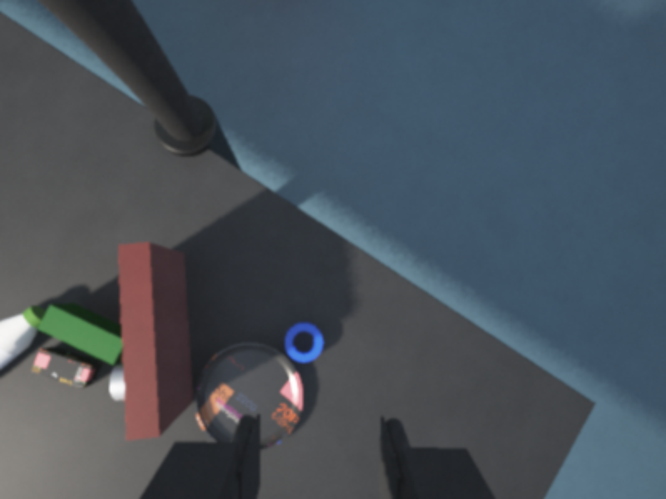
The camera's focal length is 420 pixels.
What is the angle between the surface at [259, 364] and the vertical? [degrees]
roughly 90°

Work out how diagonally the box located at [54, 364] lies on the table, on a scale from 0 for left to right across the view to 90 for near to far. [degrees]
roughly 18°

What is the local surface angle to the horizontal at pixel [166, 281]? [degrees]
roughly 90°

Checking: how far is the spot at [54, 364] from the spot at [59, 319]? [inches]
roughly 3 inches

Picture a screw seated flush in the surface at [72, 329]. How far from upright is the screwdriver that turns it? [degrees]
roughly 0°

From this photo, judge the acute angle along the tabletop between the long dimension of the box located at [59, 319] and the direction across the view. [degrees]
roughly 25°

